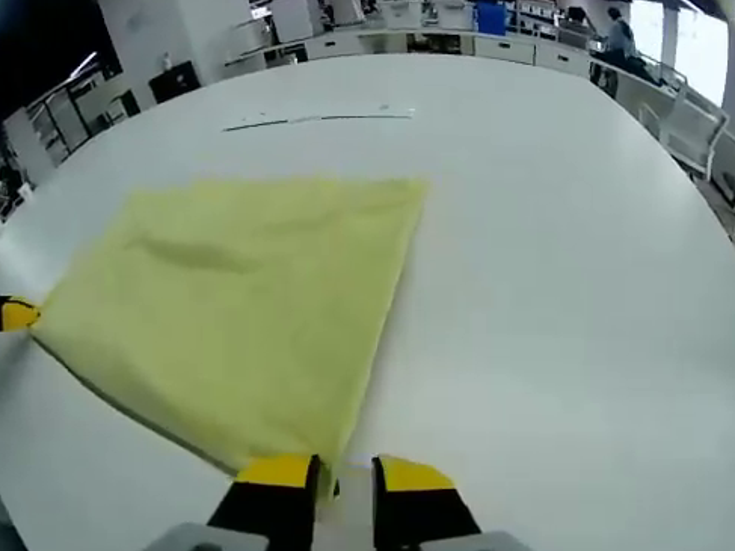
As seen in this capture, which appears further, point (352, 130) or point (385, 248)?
point (352, 130)

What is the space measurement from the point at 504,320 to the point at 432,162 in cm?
17.4

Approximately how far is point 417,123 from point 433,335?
288 mm

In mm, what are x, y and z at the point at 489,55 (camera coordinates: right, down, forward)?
(827, -1456, 1610)

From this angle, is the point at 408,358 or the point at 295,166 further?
the point at 295,166

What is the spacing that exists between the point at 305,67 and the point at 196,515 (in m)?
0.99

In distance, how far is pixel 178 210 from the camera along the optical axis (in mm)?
258

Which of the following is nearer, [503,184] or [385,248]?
[385,248]

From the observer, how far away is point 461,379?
13.9 centimetres

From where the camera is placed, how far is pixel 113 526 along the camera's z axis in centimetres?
8.6

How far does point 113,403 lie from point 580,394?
0.859ft

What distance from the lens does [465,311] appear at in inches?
6.46

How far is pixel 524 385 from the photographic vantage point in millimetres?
132

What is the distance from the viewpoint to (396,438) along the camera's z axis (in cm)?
12.3

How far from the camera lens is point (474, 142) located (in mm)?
303

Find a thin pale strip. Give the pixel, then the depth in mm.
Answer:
[319,118], 398 mm

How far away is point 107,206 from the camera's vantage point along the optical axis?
1.137ft

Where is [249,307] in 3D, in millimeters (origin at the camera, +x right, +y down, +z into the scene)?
(-65, 17, 168)
